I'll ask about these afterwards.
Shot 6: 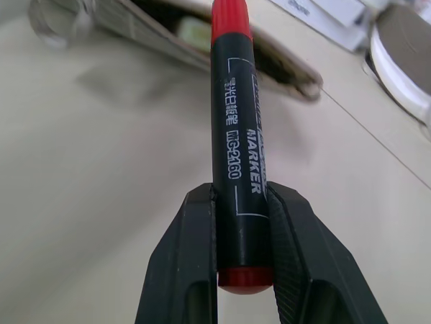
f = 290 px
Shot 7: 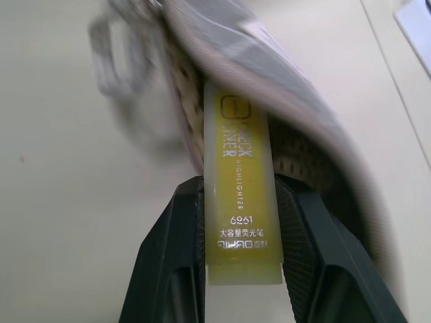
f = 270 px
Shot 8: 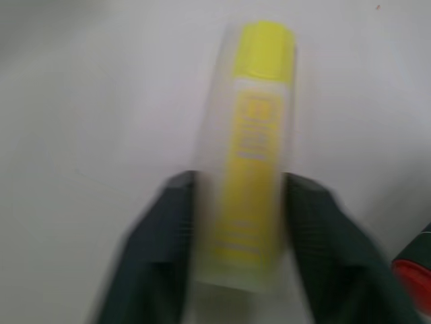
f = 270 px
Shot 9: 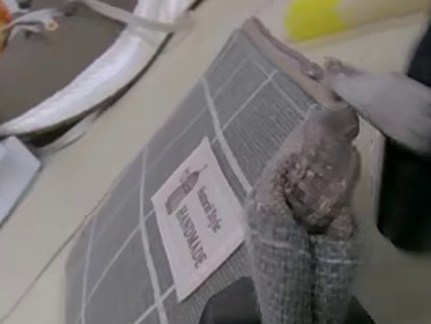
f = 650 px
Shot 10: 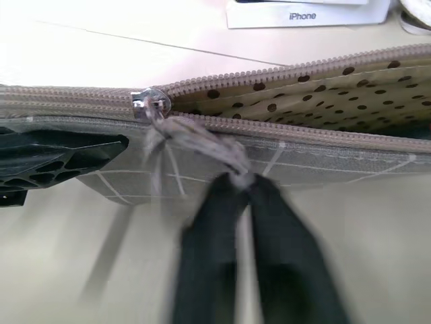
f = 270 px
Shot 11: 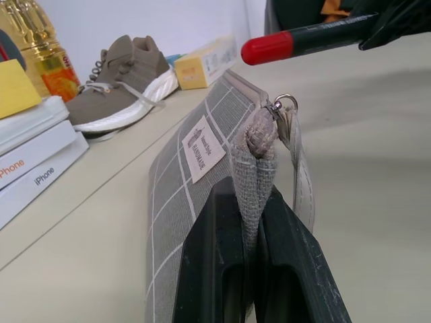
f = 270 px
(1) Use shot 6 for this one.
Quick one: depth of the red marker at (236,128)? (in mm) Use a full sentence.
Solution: The red marker at (236,128) appears at a camera distance of 94 mm.
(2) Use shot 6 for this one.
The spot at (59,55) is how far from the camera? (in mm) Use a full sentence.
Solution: From the lens, the spot at (59,55) is about 199 mm away.
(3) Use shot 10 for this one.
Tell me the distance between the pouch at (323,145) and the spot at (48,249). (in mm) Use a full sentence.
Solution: Taking depth into account, the pouch at (323,145) and the spot at (48,249) are 182 mm apart.
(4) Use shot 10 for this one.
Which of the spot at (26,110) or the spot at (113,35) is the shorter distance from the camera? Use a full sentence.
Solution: In the depth comparison of the spot at (26,110) and the spot at (113,35), the closer one is the spot at (26,110).
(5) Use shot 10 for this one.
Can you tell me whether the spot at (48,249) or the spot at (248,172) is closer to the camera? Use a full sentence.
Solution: In the depth comparison of the spot at (48,249) and the spot at (248,172), the closer one is the spot at (248,172).
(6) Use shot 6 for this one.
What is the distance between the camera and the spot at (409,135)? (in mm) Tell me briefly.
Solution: The spot at (409,135) is at a depth of 328 mm.
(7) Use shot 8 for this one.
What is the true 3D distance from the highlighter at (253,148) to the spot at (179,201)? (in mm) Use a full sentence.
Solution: The distance of the highlighter at (253,148) from the spot at (179,201) is about 33 mm.
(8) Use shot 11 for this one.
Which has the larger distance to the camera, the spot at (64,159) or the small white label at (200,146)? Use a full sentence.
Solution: Comparing the spot at (64,159) with the small white label at (200,146), the object at greater depth is the spot at (64,159).
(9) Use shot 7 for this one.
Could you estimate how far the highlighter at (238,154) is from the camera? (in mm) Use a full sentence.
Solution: The photo places the highlighter at (238,154) at a depth of 91 mm.
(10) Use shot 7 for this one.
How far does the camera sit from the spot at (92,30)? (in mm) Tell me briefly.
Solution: The depth of the spot at (92,30) is 141 mm.
